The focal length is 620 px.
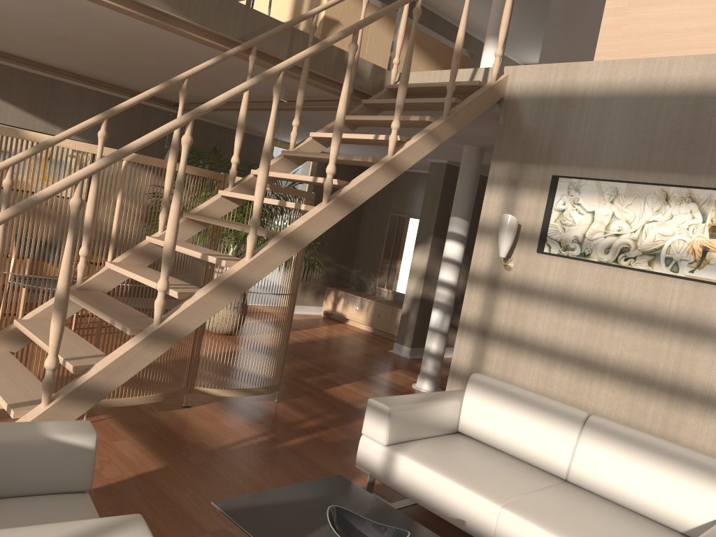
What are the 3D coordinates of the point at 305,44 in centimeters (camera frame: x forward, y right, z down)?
(428, -36, -155)

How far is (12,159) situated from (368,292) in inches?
268

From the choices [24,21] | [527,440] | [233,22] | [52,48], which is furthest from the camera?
[52,48]

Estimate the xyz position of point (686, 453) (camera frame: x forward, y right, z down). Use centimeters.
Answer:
(283, 150, 84)

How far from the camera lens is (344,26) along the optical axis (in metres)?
5.77

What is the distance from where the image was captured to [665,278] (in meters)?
3.35

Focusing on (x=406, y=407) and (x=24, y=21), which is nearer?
(x=406, y=407)

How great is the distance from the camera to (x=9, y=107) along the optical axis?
20.2ft

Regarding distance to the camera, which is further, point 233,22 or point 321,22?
point 321,22

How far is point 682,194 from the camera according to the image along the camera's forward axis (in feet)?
10.9

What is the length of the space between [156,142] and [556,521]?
6.20m

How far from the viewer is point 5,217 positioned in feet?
7.36

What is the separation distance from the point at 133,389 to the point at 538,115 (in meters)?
3.38

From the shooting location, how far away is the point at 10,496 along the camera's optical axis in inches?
80.3

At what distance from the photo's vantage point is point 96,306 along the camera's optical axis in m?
3.04

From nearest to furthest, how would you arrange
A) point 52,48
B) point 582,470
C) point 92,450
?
point 92,450, point 582,470, point 52,48

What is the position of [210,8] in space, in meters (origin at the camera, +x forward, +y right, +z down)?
(3.76, -0.89, -1.57)

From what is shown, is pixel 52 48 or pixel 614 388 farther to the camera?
pixel 52 48

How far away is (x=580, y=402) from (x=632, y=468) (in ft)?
2.36

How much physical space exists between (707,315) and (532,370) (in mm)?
1057

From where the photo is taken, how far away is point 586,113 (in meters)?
3.75

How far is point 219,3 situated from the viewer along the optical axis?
12.4ft

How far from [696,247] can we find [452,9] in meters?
7.75
